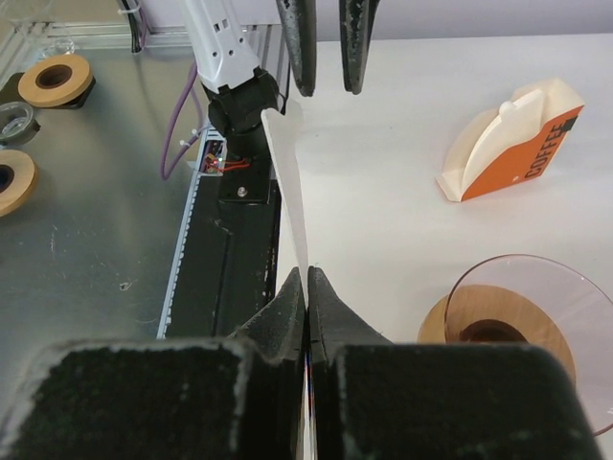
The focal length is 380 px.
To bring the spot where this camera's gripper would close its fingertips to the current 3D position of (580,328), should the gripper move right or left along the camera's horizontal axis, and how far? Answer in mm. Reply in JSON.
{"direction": "right", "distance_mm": 196}

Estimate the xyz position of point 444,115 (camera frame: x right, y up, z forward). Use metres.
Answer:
(0.216, 0.187, 0.600)

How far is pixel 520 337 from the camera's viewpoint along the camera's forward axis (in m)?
0.30

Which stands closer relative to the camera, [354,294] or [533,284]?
[533,284]

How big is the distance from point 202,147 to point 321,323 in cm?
55.7

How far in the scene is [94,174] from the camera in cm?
58.3

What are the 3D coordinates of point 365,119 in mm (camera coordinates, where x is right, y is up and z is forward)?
(88, 182, 606)

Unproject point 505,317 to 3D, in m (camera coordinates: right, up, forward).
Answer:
(0.160, -0.070, 0.305)

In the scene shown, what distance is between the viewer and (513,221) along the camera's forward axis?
50.4 centimetres

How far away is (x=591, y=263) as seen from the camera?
1.542ft

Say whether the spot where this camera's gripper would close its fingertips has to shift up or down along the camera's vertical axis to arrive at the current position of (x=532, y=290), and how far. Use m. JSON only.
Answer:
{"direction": "down", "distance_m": 0.029}

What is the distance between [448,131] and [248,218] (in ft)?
1.11

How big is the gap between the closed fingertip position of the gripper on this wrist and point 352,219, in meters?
0.38

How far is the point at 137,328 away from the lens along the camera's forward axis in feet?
1.52

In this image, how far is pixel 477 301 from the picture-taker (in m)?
0.31

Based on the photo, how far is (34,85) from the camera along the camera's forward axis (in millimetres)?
664

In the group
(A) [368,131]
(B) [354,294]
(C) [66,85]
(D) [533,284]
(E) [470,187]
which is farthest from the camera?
(C) [66,85]

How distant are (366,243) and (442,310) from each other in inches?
7.65

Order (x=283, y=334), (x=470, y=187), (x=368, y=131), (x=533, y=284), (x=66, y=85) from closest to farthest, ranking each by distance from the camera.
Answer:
(x=283, y=334) < (x=533, y=284) < (x=470, y=187) < (x=368, y=131) < (x=66, y=85)

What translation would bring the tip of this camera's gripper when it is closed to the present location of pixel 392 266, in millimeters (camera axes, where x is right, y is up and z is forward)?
(106, -28, 334)

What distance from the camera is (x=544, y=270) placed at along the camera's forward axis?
0.869ft

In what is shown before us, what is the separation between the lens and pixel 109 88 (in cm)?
67.9

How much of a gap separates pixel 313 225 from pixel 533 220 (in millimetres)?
298

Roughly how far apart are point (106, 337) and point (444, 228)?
456mm

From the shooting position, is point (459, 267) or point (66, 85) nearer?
point (459, 267)

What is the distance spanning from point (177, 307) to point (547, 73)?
0.70 metres
